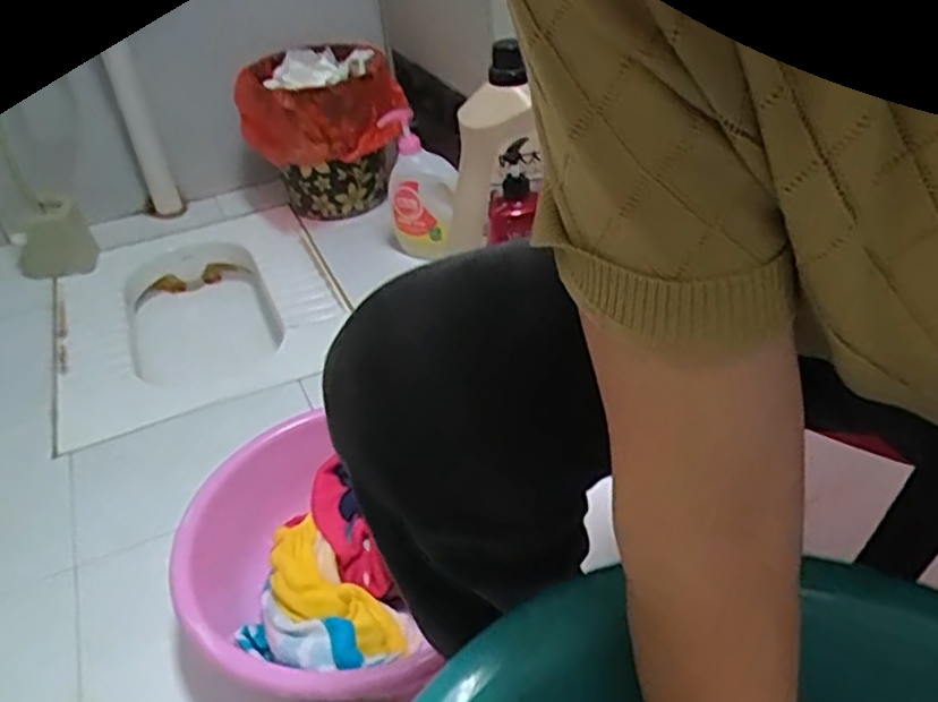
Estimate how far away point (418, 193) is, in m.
1.174
